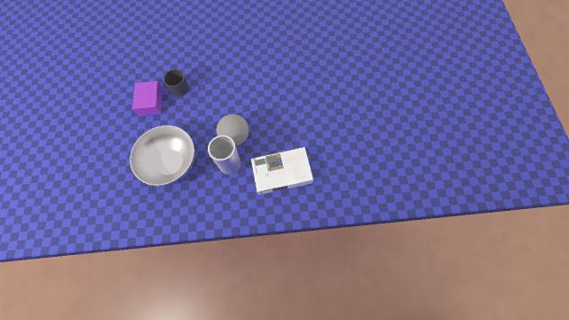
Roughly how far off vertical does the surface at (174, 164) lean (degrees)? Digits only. 90
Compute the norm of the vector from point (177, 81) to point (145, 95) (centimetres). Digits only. 8.3
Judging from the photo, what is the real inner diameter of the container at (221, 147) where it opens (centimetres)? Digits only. 4.6
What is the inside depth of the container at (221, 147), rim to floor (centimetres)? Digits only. 8.5
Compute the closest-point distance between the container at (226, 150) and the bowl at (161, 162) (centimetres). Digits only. 4.1
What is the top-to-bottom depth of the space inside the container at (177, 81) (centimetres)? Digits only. 4.2
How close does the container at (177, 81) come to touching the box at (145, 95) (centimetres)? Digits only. 1.9
